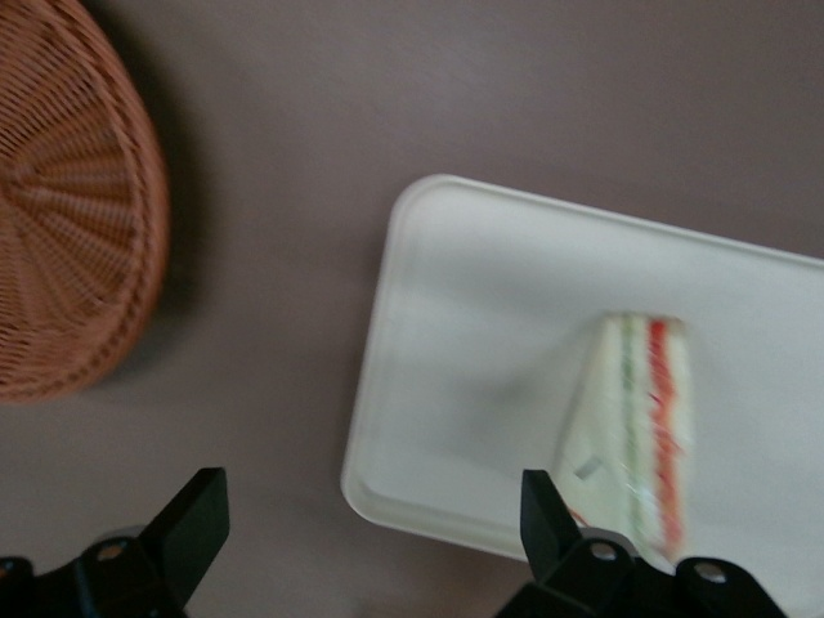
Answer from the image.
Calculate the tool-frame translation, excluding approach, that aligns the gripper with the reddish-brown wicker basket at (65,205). Left by 22.1cm; up by 9.7cm.
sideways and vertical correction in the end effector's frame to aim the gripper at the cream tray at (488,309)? Right by 6.2cm; up by 2.8cm.
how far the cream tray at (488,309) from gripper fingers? 18.9cm.
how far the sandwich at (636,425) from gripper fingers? 20.0cm.
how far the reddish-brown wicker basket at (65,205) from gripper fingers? 30.6cm.
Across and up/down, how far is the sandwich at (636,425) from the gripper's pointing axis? Right by 14.6cm; down by 3.6cm.
